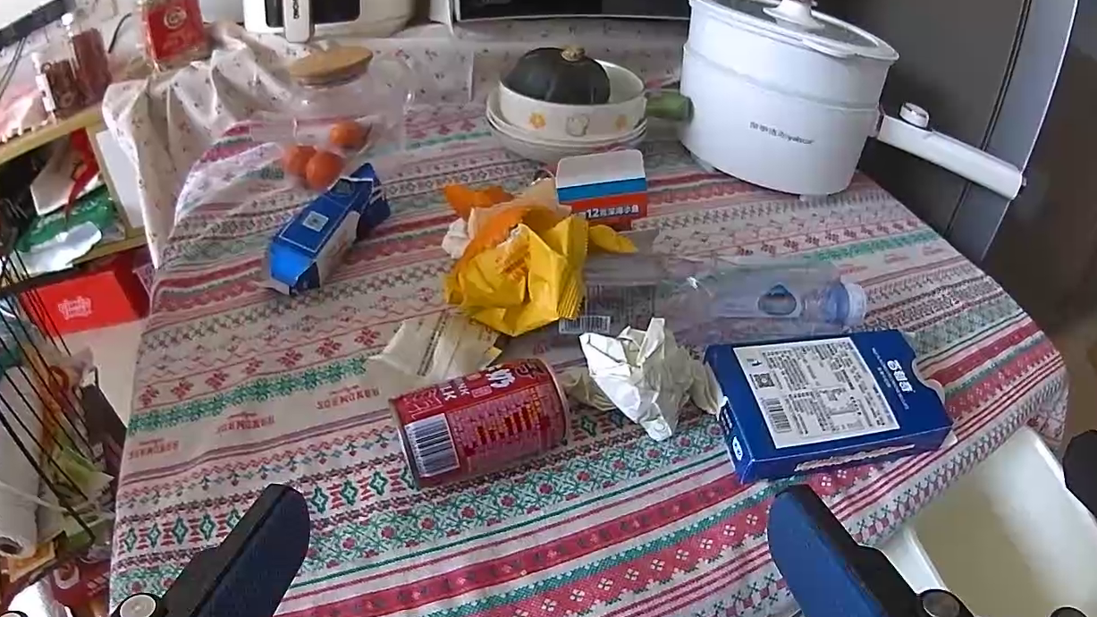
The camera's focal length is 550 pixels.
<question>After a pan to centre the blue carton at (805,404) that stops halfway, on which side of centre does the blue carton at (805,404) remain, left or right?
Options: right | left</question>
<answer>right</answer>
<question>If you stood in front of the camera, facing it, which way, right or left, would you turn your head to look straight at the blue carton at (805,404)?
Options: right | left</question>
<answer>left</answer>
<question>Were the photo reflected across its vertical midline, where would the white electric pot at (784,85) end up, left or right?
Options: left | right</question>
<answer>left</answer>
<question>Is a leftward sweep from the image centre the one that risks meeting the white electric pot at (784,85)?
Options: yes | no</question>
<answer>no</answer>
